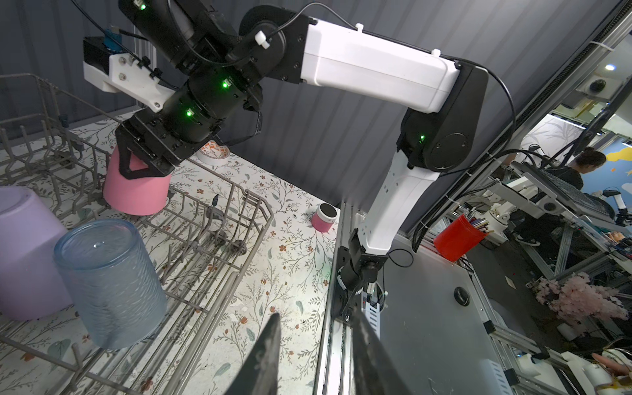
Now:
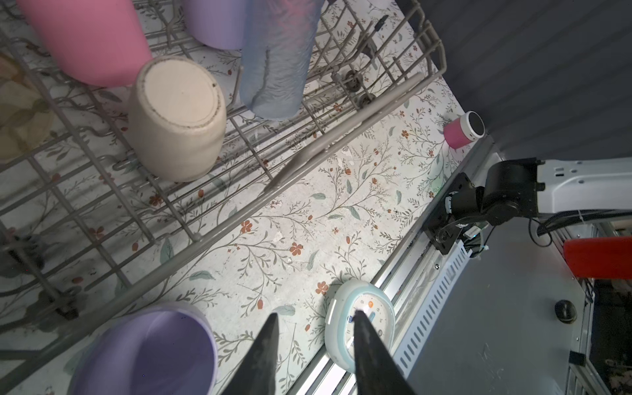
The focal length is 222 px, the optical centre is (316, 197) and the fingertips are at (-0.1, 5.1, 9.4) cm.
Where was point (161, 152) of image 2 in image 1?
out of view
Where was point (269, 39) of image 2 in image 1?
[96, 297]
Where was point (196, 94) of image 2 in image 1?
out of view
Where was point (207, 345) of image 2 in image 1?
out of view
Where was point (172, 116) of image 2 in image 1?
out of view
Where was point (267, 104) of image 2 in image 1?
[125, 336]
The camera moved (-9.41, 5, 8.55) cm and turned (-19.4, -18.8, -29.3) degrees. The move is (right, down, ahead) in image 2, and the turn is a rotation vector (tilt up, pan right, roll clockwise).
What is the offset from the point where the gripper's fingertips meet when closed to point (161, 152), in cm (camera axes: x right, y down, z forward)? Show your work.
Match in image 1: out of view, so can't triangulate
Estimated depth ≈ 16.5 cm
Right of the camera ≈ -11.6 cm
Down from the camera ≈ -3.2 cm
Offset = (right, down, depth) - fingertips = (-11.6, -3.2, 16.5) - (-0.1, 5.1, 9.4) = (-11.5, -8.3, 7.1) cm
Would the fingertips close on that exact spot? no
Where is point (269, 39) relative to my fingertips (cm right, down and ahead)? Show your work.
Match in image 1: (96, 297)
Lens distortion: small, but non-square pixels can throw off triangulation
Estimated depth ≈ 20.8 cm
Right of the camera ≈ -4.4 cm
Down from the camera ≈ -14.0 cm
Offset = (right, down, depth) - fingertips = (-4.4, -14.0, 20.8) - (-0.1, 5.1, 9.4) = (-4.3, -19.1, 11.4) cm
Would the fingertips close on that exact spot? no
